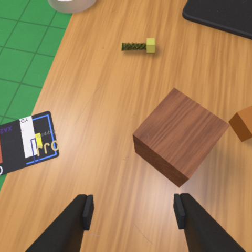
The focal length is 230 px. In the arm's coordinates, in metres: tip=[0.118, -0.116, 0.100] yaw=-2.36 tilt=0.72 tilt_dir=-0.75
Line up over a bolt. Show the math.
Bolt: at (146, 46)
Spot straight below the gripper: (138, 208)
Error right in the image: about 0.013 m
Error up in the image: about 0.174 m
Image right, in the arm's axes = (cos(yaw), sin(yaw)) = (cos(-2.36), sin(-2.36)) = (-0.710, -0.704)
Image up, in the arm's axes = (-sin(yaw), cos(yaw)) = (0.704, -0.710)
Move = error right * image right + error up * image up = 0.013 * (-0.710, -0.704) + 0.174 * (0.704, -0.710) = (0.113, -0.133) m
Target = tip + move = (0.118, -0.116) + (0.113, -0.133) = (0.231, -0.249) m
Distance to move = sqrt(0.113^2 + (-0.133)^2) = 0.175 m
Lined up before moving (within 0.02 m)? 0.175 >= 0.02, so no
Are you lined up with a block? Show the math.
Block: at (250, 121)
Spot straight below the gripper: (138, 208)
Error right in the image: about 0.104 m
Error up in the image: about 0.073 m
Image right, in the arm's axes = (cos(yaw), sin(yaw)) = (cos(-2.36), sin(-2.36)) = (-0.710, -0.704)
Image up, in the arm's axes = (-sin(yaw), cos(yaw)) = (0.704, -0.710)
Move = error right * image right + error up * image up = 0.104 * (-0.710, -0.704) + 0.073 * (0.704, -0.710) = (-0.022, -0.125) m
Target = tip + move = (0.118, -0.116) + (-0.022, -0.125) = (0.096, -0.241) m
Distance to move = sqrt((-0.022)^2 + (-0.125)^2) = 0.127 m
Lined up (within 0.02 m)? 0.127 >= 0.02, so no
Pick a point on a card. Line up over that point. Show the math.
Card: at (13, 146)
Spot straight below the gripper: (138, 208)
Error right in the image: about -0.127 m
Error up in the image: about 0.062 m
Image right, in the arm's axes = (cos(yaw), sin(yaw)) = (cos(-2.36), sin(-2.36)) = (-0.710, -0.704)
Image up, in the arm's axes = (-sin(yaw), cos(yaw)) = (0.704, -0.710)
Move = error right * image right + error up * image up = -0.127 * (-0.710, -0.704) + 0.062 * (0.704, -0.710) = (0.134, 0.045) m
Target = tip + move = (0.118, -0.116) + (0.134, 0.045) = (0.252, -0.071) m
Distance to move = sqrt(0.134^2 + 0.045^2) = 0.141 m
Lined up before moving (within 0.02 m)? 0.141 >= 0.02, so no
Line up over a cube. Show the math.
Cube: at (178, 136)
Spot straight below the gripper: (138, 208)
Error right in the image: about 0.033 m
Error up in the image: about 0.050 m
Image right, in the arm's axes = (cos(yaw), sin(yaw)) = (cos(-2.36), sin(-2.36)) = (-0.710, -0.704)
Image up, in the arm's axes = (-sin(yaw), cos(yaw)) = (0.704, -0.710)
Move = error right * image right + error up * image up = 0.033 * (-0.710, -0.704) + 0.050 * (0.704, -0.710) = (0.012, -0.059) m
Target = tip + move = (0.118, -0.116) + (0.012, -0.059) = (0.130, -0.175) m
Distance to move = sqrt(0.012^2 + (-0.059)^2) = 0.060 m
Lined up before moving (within 0.02 m)? 0.060 >= 0.02, so no
